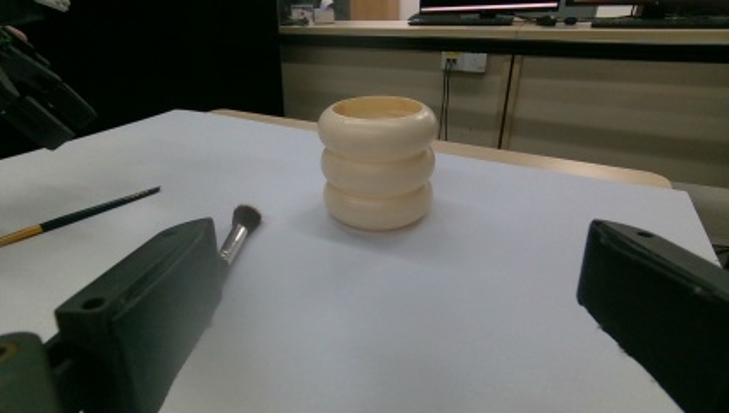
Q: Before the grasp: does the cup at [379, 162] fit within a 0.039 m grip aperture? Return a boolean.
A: false
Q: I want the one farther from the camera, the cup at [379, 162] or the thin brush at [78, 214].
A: thin brush
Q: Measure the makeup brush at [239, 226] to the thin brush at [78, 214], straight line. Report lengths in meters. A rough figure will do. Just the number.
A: 0.18
